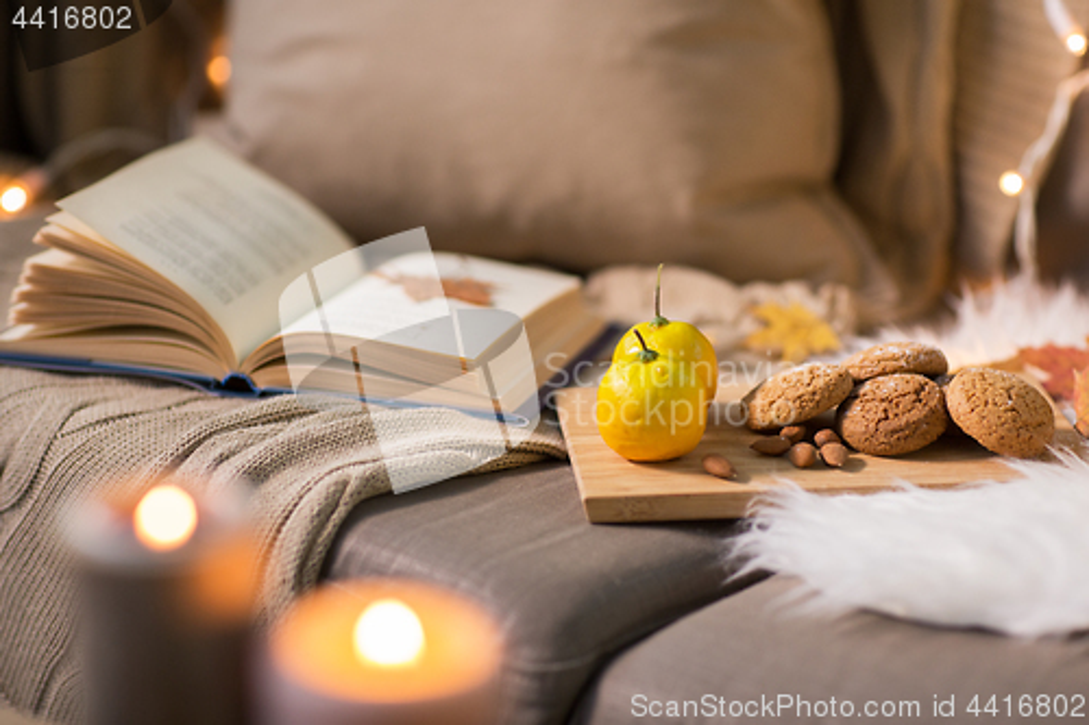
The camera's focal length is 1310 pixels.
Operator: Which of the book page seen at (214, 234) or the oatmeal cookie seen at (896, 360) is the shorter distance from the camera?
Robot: It's the oatmeal cookie.
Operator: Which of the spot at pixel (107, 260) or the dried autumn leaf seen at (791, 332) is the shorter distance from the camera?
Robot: It's the spot at pixel (107, 260).
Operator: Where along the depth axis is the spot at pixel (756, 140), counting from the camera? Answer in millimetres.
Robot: The spot at pixel (756, 140) sits about 1027mm away.
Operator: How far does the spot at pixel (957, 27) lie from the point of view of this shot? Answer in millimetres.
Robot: Roughly 1064mm.
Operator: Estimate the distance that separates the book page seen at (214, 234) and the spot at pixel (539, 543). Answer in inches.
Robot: Approximately 13.4in.
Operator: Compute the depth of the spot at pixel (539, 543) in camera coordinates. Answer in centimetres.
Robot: Around 65.5cm.
